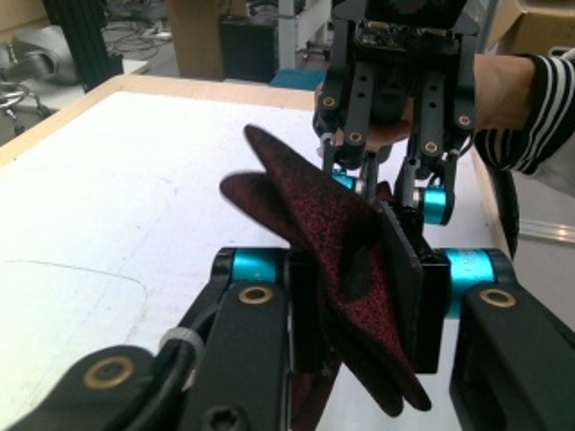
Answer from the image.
Which one is closer up, pixel (453, 70) or pixel (9, 340)?
pixel (453, 70)
how far away is the speckled red fabric seen at (311, 211) from the camera in this shot
In cm, please. No need to be exact. If it isn't there, say "can't see it".
9 cm
